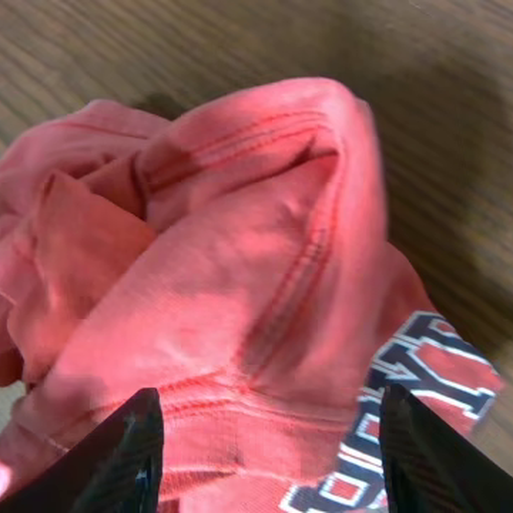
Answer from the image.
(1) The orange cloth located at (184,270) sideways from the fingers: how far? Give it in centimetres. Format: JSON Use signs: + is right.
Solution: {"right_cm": -2.2}
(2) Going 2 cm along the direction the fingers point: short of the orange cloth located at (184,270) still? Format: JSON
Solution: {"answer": true}
